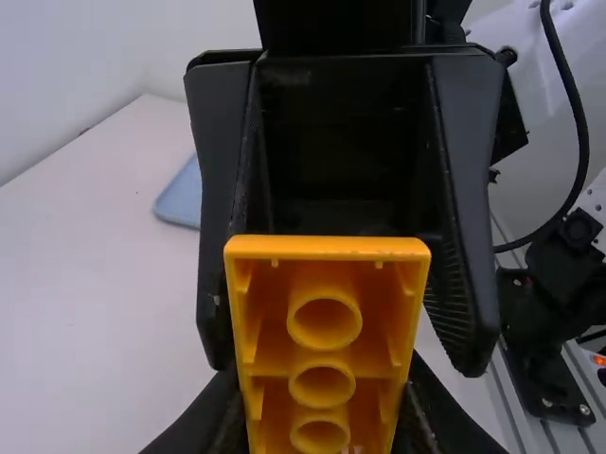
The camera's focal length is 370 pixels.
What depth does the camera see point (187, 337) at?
Roughly 392 millimeters
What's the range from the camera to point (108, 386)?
Roughly 334 millimeters
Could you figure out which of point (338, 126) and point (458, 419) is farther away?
Point (338, 126)
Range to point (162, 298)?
Roughly 424 millimeters
